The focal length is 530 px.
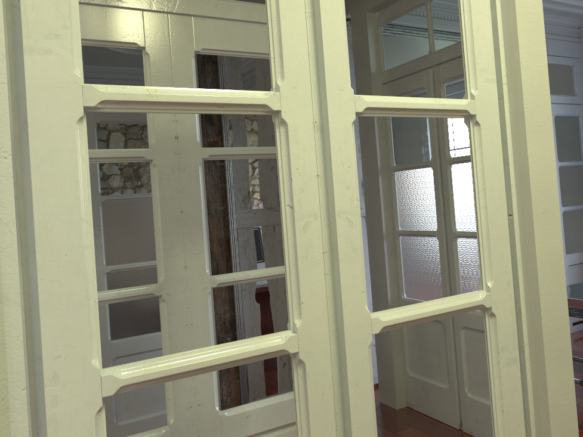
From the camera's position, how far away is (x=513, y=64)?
4.02 feet

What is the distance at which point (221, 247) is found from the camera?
343 cm

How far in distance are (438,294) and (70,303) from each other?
2.81m

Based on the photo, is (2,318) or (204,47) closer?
(2,318)

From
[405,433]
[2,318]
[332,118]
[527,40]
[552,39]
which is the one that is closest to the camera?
[2,318]

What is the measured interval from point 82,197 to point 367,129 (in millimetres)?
2980

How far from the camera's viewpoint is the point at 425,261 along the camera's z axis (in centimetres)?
335

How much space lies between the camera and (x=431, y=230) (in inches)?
129

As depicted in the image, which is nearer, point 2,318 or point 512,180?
point 2,318

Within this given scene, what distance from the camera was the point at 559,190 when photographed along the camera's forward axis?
5.00 meters

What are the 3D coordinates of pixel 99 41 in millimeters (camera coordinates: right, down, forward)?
(-599, -552, 1615)

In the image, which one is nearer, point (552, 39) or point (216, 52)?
point (216, 52)

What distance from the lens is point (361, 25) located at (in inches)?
140

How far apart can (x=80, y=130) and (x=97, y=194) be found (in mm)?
2391

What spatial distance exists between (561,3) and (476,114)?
14.0 ft

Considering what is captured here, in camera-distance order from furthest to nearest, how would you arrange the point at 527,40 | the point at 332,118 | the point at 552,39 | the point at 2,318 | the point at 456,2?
1. the point at 552,39
2. the point at 456,2
3. the point at 527,40
4. the point at 332,118
5. the point at 2,318

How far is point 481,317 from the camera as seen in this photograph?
2.99 meters

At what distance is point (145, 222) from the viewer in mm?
3191

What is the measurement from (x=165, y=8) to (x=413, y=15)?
2028mm

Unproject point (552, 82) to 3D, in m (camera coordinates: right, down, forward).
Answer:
(2.78, -1.45, 5.57)

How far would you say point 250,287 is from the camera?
11.6ft

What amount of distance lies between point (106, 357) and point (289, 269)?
2455mm

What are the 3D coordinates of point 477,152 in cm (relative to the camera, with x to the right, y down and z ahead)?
(43, -15, 121)
